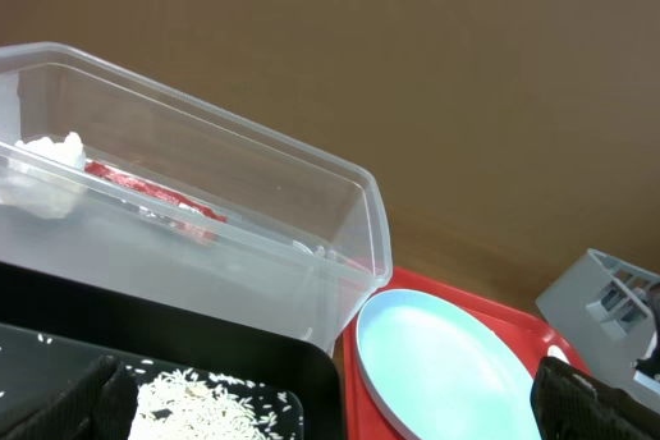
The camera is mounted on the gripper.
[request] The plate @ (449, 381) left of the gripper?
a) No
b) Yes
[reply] a)
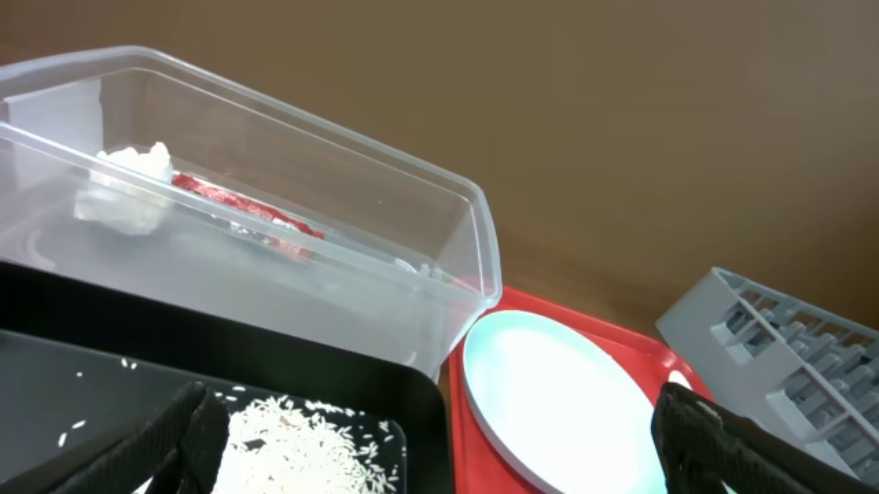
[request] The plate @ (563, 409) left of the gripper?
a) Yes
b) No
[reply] b)
